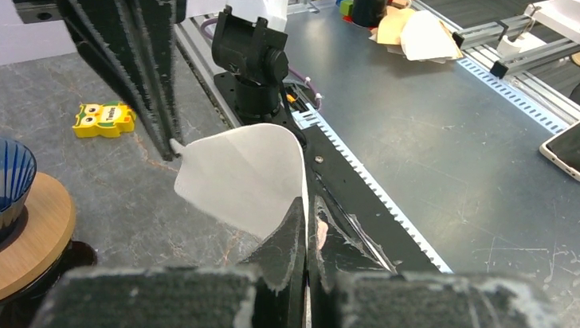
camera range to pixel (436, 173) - 46.9 cm
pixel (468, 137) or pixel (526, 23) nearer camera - pixel (468, 137)
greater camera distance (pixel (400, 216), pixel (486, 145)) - pixel (486, 145)
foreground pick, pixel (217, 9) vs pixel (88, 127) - pixel (88, 127)
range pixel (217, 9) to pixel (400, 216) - 57.5 cm
